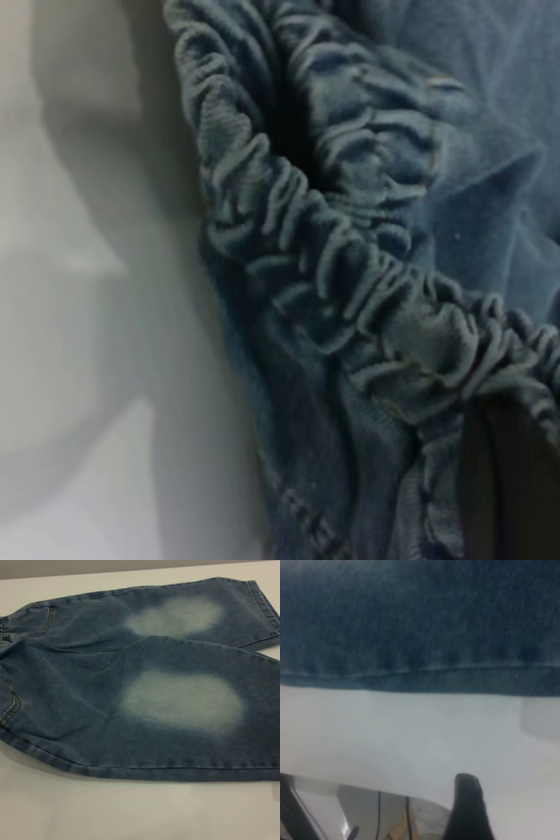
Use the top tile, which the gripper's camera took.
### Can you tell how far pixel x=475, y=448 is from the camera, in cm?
11.4 centimetres

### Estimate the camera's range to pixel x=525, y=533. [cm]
8.4 centimetres

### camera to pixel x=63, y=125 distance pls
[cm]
18.1 centimetres

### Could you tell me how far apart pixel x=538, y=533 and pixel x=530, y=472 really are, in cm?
1.5 centimetres

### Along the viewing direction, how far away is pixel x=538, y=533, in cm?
8.4 centimetres

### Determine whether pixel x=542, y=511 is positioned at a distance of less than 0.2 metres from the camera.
Yes

